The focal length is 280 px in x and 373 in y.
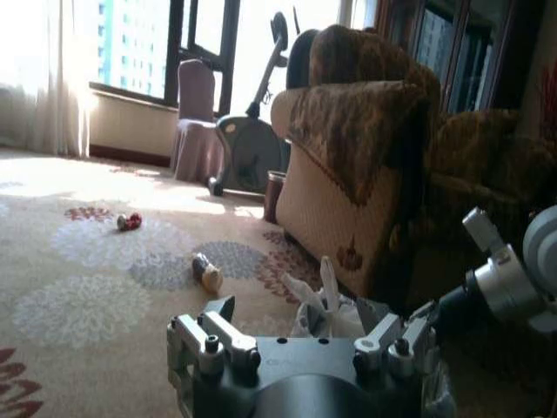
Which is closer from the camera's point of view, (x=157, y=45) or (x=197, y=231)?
(x=197, y=231)

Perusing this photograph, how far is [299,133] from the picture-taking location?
4.277 feet

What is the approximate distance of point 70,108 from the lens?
256.0 centimetres

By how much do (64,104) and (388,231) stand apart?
9.534 feet

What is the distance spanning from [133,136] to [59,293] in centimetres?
236.5

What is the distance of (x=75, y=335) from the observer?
0.717 metres

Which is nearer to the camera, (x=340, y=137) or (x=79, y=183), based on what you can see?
(x=340, y=137)

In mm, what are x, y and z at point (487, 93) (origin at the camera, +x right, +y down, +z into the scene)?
(1795, -781, 2450)

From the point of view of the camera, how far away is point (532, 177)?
1.356 metres

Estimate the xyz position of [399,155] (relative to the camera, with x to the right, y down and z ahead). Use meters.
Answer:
(0.401, -0.148, 0.968)

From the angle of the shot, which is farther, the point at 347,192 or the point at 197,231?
the point at 197,231

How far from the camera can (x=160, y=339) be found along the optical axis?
0.771 meters

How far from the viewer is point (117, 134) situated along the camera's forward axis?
2.844 meters

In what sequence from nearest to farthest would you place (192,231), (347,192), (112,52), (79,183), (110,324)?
(110,324), (347,192), (192,231), (79,183), (112,52)

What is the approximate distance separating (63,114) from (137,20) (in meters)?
1.026

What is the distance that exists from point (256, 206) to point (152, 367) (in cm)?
164.7

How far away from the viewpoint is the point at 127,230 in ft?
4.458

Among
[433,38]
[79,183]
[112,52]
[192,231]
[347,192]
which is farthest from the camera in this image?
[433,38]

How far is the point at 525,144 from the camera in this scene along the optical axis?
1.409 m

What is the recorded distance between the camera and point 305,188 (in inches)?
58.75

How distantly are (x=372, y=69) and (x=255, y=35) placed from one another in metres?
2.276

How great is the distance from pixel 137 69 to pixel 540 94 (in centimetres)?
382.4

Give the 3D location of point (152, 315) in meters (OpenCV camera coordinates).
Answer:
(-0.390, 0.232, 0.846)
